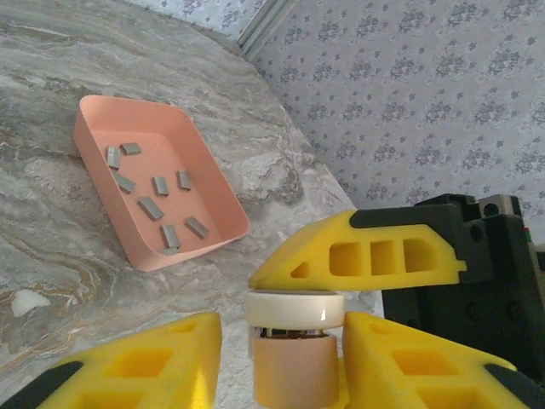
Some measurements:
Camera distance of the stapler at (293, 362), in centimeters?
I'd estimate 7.9 centimeters.
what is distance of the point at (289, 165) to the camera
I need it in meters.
Maybe 0.609 meters.
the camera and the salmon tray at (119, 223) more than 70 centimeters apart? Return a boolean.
false
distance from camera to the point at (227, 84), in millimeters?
Around 622 millimeters.
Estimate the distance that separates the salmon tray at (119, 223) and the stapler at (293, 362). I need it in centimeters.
Close to 25.7 centimeters.
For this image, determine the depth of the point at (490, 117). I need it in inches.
I'd estimate 23.6 inches.
